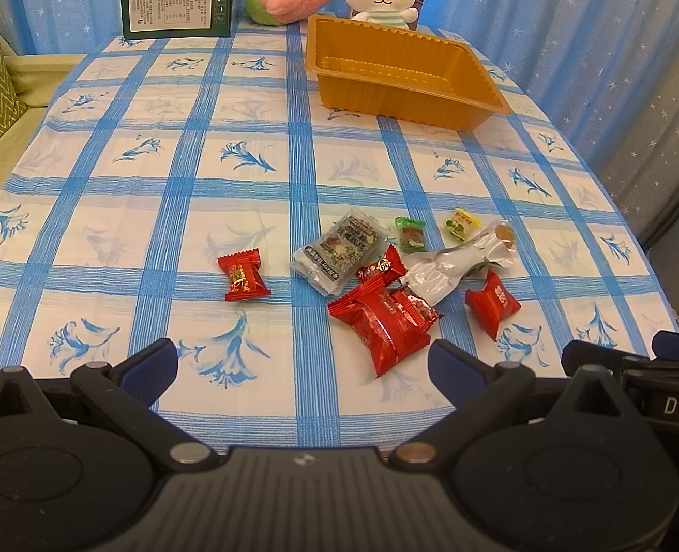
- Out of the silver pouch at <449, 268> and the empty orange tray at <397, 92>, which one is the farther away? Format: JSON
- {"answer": "empty orange tray"}
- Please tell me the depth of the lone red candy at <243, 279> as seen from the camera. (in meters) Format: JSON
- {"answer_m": 0.274}
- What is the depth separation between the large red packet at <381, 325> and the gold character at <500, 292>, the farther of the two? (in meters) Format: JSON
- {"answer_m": 0.040}
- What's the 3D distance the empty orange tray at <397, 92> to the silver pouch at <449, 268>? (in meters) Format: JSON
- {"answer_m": 0.241}
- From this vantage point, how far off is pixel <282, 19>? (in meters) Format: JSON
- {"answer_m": 0.601}
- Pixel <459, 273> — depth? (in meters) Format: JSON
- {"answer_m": 0.310}
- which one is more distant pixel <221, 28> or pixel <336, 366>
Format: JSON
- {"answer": "pixel <221, 28>"}
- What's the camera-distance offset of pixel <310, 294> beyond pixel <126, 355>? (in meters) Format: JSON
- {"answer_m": 0.061}
